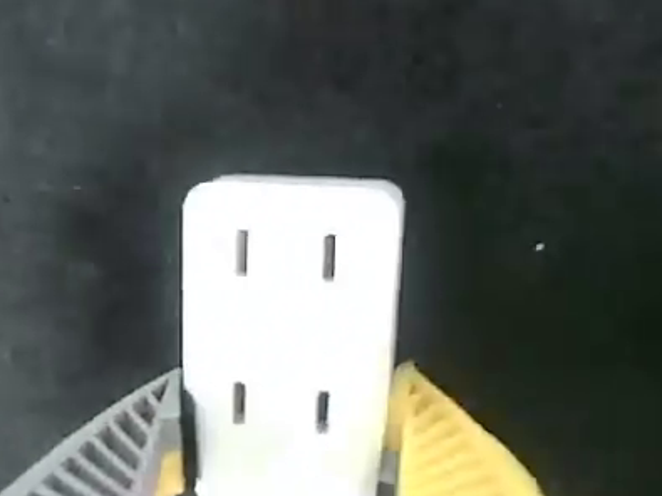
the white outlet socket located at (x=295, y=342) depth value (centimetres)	11
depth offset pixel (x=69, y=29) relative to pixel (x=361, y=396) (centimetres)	2
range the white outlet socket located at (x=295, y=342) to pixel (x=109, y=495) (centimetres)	3
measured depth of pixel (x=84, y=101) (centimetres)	13
